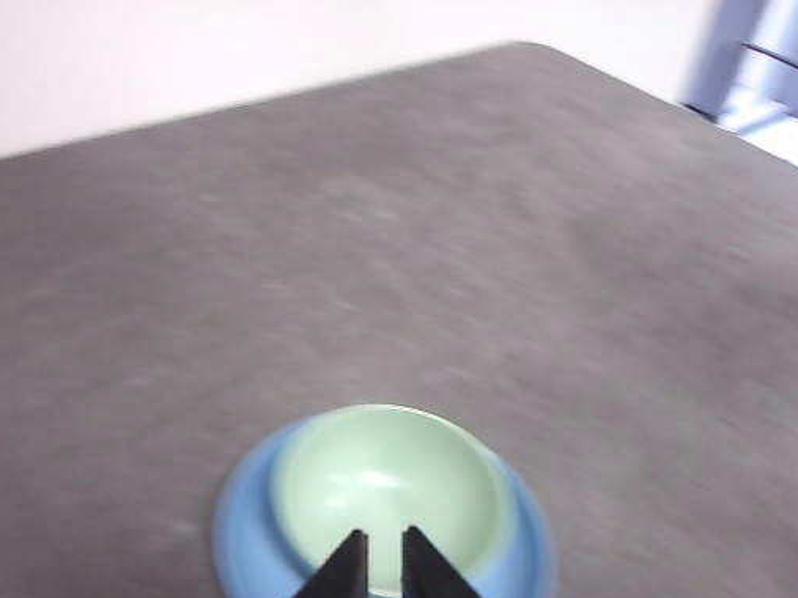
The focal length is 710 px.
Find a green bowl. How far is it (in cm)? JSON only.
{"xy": [376, 468], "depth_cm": 48.5}
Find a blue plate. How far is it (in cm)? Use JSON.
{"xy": [260, 573], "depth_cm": 43.4}
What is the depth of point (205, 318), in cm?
59.4
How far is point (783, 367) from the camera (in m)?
0.634
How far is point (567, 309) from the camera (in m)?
0.660
